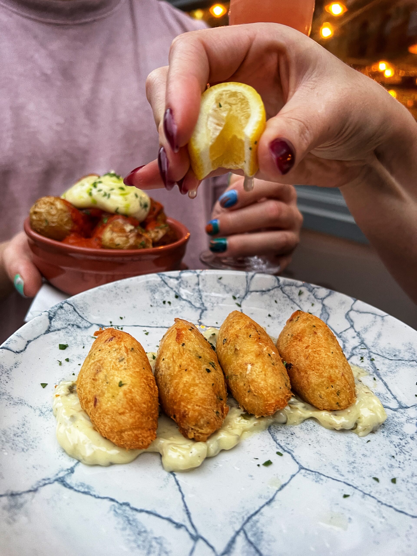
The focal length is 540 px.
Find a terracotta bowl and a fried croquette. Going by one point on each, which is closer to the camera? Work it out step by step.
Terracotta bowl: at (101, 261), depth ≈ 40.8 cm
Fried croquette: at (119, 390), depth ≈ 28.9 cm
Comparison: 28.9 < 40.8
Answer: fried croquette
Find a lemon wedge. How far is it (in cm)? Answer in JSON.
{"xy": [227, 129], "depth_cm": 29.1}
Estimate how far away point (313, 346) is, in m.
0.339
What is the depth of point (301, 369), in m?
0.332
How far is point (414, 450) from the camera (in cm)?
29.4
